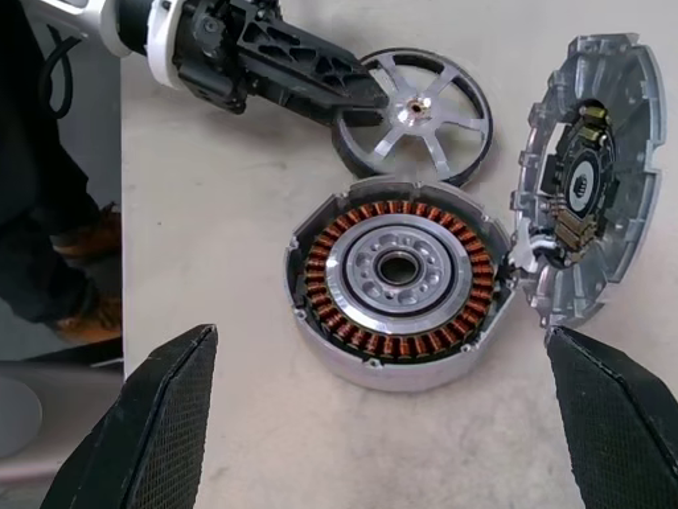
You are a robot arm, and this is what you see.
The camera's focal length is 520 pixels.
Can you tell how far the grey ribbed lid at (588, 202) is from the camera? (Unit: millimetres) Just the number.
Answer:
163
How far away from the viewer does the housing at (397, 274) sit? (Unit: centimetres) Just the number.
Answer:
21.9
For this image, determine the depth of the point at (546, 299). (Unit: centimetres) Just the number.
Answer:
17.8
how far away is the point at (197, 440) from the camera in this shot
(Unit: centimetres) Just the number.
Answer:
9.0
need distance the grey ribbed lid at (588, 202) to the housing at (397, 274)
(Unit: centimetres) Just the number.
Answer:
8.1
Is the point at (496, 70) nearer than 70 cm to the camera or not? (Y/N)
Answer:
Y
